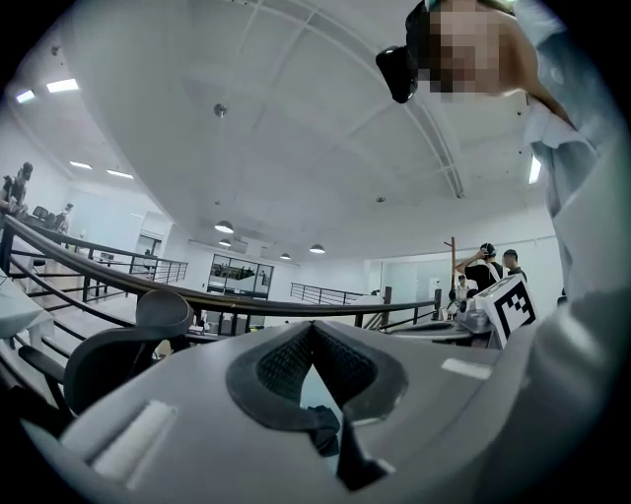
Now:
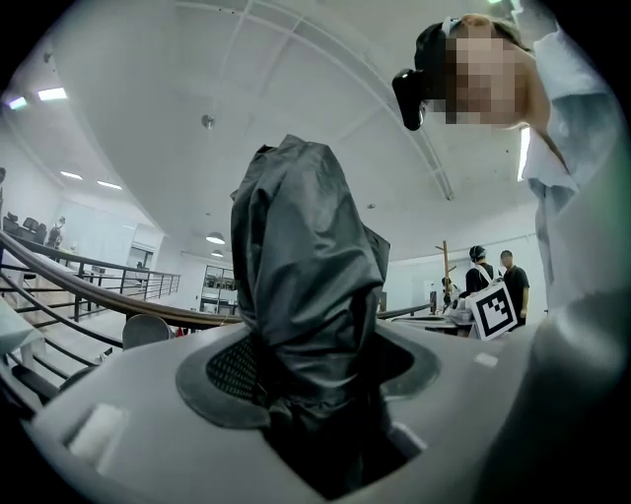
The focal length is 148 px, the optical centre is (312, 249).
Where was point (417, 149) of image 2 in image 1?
[429, 144]
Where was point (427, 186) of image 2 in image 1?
[438, 183]
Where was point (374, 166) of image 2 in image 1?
[385, 160]
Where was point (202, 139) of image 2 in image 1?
[214, 128]
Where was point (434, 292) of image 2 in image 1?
[439, 290]
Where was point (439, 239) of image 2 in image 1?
[448, 235]
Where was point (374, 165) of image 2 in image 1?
[385, 159]
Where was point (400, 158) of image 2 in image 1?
[412, 153]
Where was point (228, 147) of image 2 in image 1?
[239, 136]
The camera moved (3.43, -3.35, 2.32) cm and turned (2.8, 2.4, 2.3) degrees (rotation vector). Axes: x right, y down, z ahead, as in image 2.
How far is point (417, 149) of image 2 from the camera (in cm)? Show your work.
Same point in image 1: (429, 144)
Lens distortion: too large to triangulate
Depth: about 203.2 cm
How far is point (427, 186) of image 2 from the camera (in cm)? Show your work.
Same point in image 1: (438, 183)
Lens distortion: too large to triangulate
Depth: about 294.3 cm
